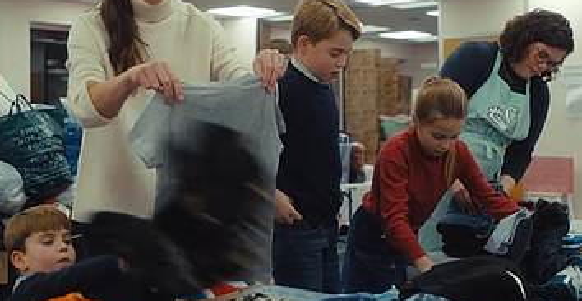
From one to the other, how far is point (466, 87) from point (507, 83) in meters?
0.11

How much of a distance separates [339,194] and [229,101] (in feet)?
1.94

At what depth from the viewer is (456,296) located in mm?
1475

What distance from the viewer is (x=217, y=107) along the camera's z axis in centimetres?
130

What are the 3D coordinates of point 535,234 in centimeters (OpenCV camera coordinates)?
(52, 18, 186)

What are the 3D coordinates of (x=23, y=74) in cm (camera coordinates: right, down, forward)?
(-268, -76, 840)

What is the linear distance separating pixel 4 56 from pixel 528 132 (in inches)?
275

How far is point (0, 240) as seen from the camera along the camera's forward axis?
2702 mm

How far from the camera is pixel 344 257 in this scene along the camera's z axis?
209 centimetres

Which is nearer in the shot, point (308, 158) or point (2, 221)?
point (308, 158)

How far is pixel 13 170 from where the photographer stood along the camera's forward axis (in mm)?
2707

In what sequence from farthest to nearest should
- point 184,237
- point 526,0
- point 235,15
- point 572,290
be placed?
point 235,15
point 526,0
point 572,290
point 184,237

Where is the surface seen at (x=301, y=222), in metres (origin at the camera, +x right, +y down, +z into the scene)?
(0.02, 0.15, 1.77)

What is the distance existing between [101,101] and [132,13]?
20 centimetres

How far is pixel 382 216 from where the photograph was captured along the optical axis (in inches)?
74.1

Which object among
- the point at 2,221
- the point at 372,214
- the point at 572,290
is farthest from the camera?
the point at 2,221

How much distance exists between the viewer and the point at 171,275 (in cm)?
123

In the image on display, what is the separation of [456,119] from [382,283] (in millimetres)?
432

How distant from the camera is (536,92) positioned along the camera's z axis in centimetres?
221

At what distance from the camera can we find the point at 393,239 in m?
1.82

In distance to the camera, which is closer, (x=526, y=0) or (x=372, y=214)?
(x=372, y=214)

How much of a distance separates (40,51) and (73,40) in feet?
25.2

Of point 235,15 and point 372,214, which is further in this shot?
point 235,15
